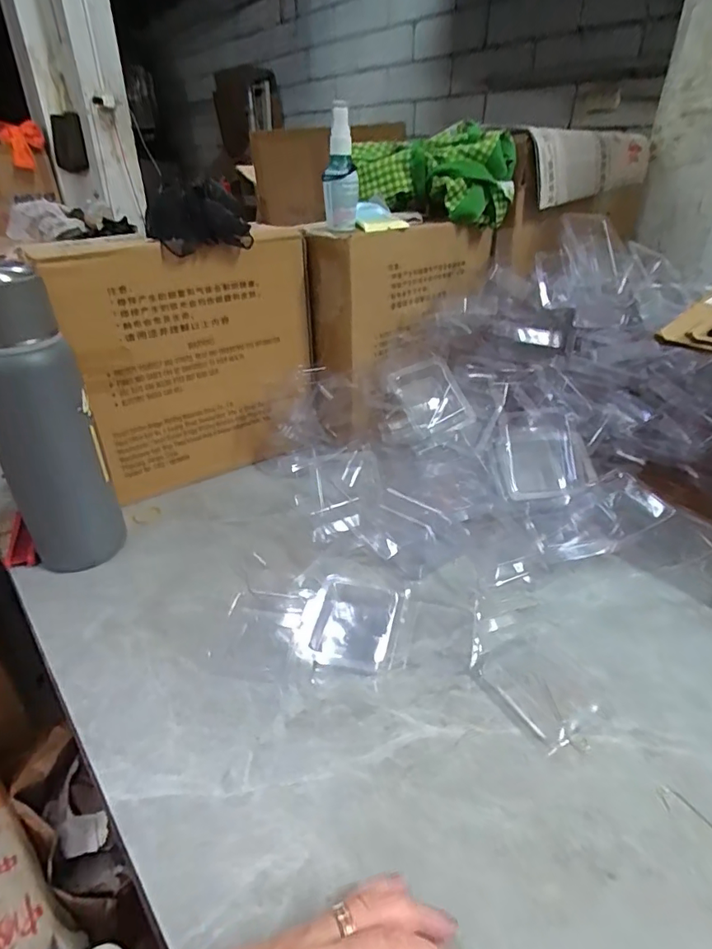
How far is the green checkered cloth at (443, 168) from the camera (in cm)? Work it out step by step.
Endpoints: (351, 156), (515, 169)
Real span ≈ 21.1 cm
Span in the image = √((515 - 351)² + (169 - 156)²) = 165 px
Focal length ≈ 510 px
Depth = focal length × real span / span in the image = 510 × 21.1 / 165 = 65.2 cm
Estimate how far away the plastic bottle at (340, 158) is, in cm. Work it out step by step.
Endpoints: (340, 101), (340, 232)
Real span ≈ 14.0 cm
Span in the image = 232 - 101 = 131 px
Depth = focal length × real span / span in the image = 510 × 14.0 / 131 = 54.5 cm
